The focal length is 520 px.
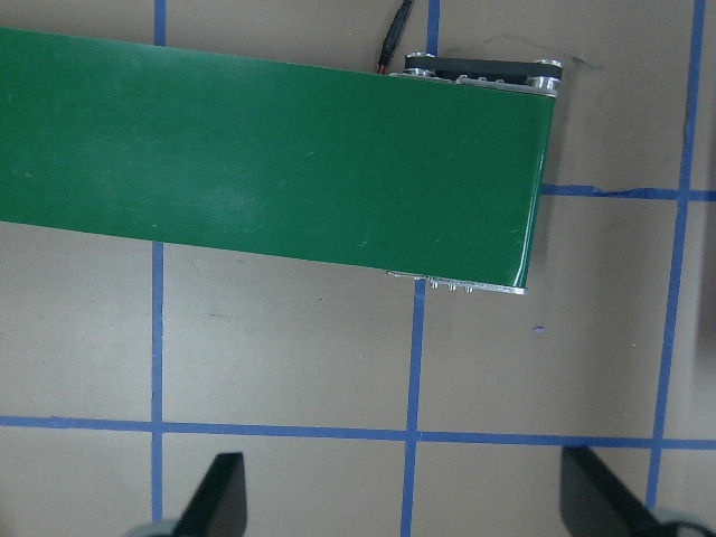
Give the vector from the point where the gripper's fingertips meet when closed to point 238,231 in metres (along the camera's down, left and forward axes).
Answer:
(-0.087, 0.110, 0.247)

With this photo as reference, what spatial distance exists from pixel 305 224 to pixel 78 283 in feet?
0.78

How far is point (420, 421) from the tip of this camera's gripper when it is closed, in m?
0.35

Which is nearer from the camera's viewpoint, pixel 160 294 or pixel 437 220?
pixel 437 220

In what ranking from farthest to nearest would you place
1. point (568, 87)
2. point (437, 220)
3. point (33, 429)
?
1. point (33, 429)
2. point (568, 87)
3. point (437, 220)

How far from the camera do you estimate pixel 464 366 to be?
1.612ft

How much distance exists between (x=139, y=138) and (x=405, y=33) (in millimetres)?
244

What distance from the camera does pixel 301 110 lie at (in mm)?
399

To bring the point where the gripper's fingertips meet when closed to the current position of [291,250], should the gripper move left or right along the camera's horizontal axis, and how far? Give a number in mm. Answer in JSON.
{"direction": "left", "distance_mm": 69}

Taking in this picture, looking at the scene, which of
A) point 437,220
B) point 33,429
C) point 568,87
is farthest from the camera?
point 33,429

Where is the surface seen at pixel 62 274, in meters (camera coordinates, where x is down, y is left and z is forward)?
(0.009, 0.282, 0.480)

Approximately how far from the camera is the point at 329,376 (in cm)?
49.2

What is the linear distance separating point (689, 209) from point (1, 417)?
0.68 metres

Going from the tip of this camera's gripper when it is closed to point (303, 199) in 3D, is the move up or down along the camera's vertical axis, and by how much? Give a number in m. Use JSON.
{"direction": "up", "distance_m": 0.111}

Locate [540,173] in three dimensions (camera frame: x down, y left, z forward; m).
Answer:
(-0.072, -0.139, 0.407)

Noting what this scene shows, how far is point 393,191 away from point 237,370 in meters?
0.23

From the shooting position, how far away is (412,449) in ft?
1.64

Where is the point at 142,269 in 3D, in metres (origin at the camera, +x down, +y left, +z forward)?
(0.004, 0.206, 0.480)

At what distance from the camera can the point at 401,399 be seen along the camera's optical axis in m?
0.49

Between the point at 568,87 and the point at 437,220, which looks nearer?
the point at 437,220

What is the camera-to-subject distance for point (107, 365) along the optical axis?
0.49 m

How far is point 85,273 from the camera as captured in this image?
18.90 inches

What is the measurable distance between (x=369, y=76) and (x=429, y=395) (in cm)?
29.2

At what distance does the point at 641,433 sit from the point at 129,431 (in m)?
0.49

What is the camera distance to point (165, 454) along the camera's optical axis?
499 mm

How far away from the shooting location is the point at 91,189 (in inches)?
15.94
